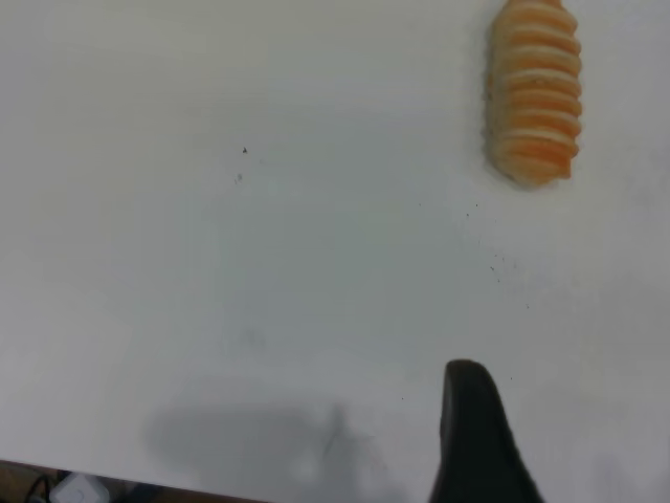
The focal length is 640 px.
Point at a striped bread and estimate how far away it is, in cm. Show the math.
Location: (536, 65)
Endpoints: (490, 92), (580, 92)
Span in the image = 580 - 490 = 90 px
True span ≈ 6.3 cm
Depth = focal length * true span / span in the image = 640 * 6.3 / 90 = 44.8 cm
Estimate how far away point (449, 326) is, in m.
0.443
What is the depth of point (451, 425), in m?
0.102
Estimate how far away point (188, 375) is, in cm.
41.8
